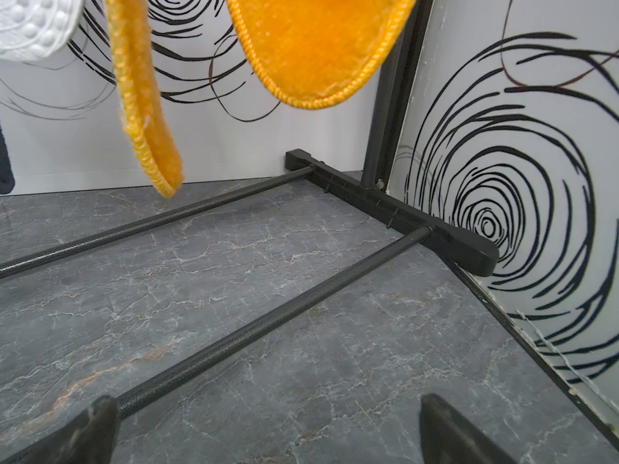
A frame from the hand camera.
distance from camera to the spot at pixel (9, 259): 28.1 cm.
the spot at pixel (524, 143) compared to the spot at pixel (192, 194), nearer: The spot at pixel (524, 143).
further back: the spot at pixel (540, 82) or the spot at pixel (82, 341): The spot at pixel (540, 82).
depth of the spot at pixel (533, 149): 31.7 cm.
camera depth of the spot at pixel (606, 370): 27.3 cm.
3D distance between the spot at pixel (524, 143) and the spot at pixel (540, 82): 5.0 cm.
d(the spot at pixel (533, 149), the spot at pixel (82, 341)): 42.7 cm.
